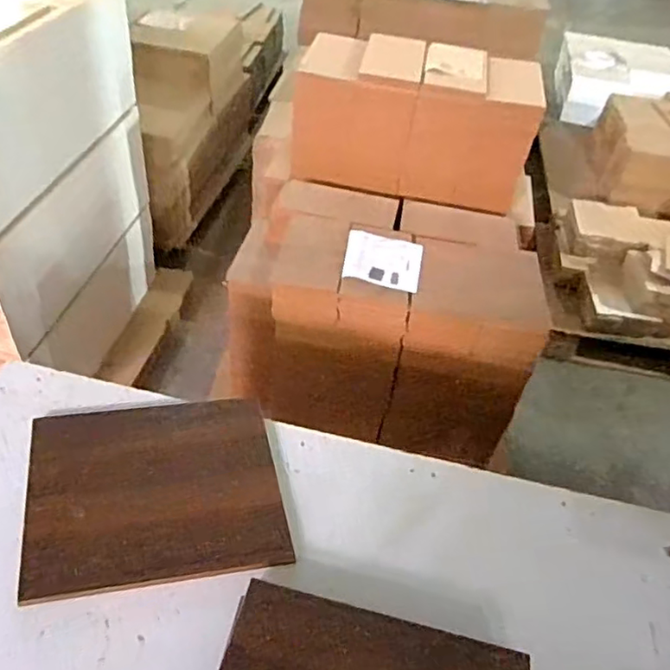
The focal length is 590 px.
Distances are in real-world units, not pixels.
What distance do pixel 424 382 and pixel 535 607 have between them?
858 millimetres

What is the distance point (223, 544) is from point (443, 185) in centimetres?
157.3

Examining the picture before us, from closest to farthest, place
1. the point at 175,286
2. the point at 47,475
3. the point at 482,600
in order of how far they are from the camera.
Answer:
1. the point at 482,600
2. the point at 47,475
3. the point at 175,286

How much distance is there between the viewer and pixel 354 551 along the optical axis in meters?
0.765

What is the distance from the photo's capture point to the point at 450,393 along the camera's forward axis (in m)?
1.543

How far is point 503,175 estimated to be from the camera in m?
1.989

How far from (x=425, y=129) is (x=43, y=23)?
1.079 meters

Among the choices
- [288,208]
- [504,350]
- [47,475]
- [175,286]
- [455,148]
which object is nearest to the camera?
[47,475]

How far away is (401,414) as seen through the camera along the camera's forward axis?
63.13 inches

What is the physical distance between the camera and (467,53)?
1.983 metres

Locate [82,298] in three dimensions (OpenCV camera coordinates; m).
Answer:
(-0.800, -0.108, 1.863)

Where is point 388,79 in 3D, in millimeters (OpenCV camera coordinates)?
(150, -729, 1892)

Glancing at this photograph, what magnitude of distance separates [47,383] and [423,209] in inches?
47.08

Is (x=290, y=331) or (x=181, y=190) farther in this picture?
(x=181, y=190)

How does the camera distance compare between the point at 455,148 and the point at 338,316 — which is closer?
the point at 338,316

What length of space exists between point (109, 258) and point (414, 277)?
1.089 metres

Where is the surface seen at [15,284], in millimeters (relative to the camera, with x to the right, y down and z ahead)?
(-821, -123, 1507)

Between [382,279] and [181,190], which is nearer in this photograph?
[382,279]

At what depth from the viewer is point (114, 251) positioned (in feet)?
6.869

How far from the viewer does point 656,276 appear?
2.630m

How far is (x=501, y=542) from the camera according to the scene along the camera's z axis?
2.537 ft

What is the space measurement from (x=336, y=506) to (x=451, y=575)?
18.4cm

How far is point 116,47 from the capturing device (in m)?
1.919
